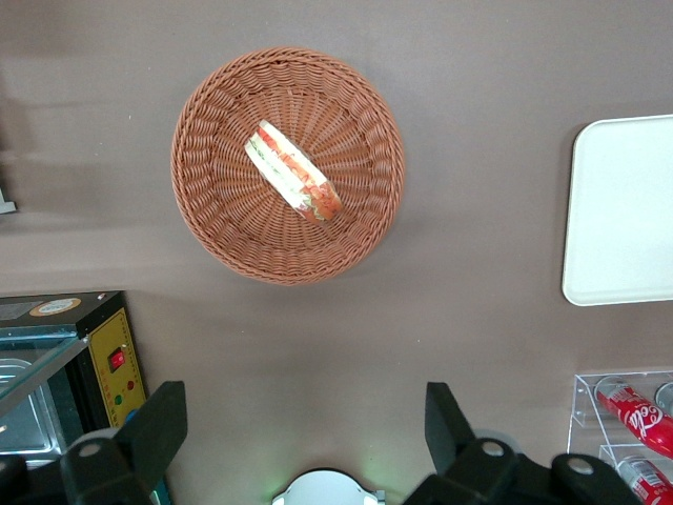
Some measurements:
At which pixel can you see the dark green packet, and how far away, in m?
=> I'd need a view that shows the dark green packet, and this one doesn't.
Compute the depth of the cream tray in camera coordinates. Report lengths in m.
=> 0.571 meters.
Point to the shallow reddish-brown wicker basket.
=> 209,220
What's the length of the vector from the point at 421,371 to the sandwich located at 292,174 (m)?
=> 0.383 meters.
